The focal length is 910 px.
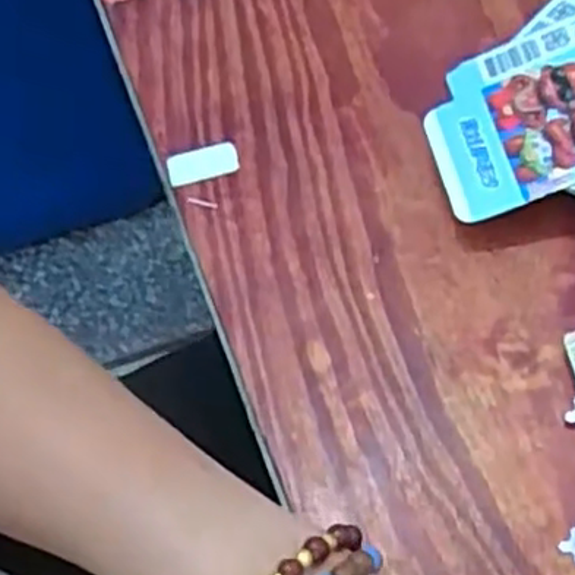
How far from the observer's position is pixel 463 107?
1.380ft

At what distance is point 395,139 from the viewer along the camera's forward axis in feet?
1.454

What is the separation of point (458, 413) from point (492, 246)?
3.28 inches

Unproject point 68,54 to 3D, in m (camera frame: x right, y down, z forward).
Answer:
(-0.168, -0.178, 0.801)

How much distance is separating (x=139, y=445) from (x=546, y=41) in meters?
0.265

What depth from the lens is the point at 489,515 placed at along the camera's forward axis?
340 millimetres

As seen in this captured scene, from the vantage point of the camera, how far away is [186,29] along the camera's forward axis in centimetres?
49.9

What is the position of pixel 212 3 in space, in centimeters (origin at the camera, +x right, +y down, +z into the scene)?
(-3.5, -14.3, 51.3)

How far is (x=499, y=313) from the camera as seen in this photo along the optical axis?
387 mm

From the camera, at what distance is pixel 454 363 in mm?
377

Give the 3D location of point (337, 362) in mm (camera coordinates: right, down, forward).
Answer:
(22, 32, 385)

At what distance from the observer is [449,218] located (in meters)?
0.411

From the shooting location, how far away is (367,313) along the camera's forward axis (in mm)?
398

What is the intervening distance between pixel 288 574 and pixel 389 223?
0.704 feet

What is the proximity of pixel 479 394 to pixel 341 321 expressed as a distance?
6.9cm

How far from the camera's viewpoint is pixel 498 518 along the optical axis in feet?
1.115

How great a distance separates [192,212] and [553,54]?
0.583 feet

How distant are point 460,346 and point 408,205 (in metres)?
0.076
